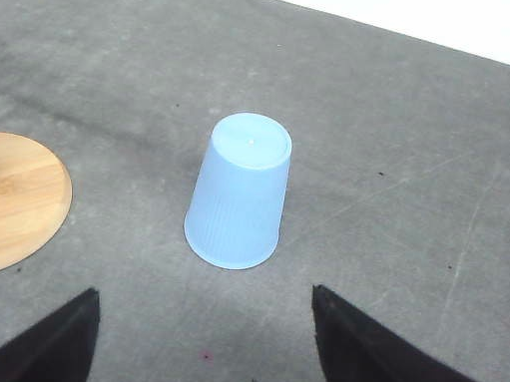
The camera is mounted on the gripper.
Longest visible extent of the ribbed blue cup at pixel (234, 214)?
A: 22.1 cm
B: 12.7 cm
B
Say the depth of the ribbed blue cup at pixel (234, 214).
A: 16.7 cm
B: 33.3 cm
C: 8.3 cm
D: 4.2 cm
B
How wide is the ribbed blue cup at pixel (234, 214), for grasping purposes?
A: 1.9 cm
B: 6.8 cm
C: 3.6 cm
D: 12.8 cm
B
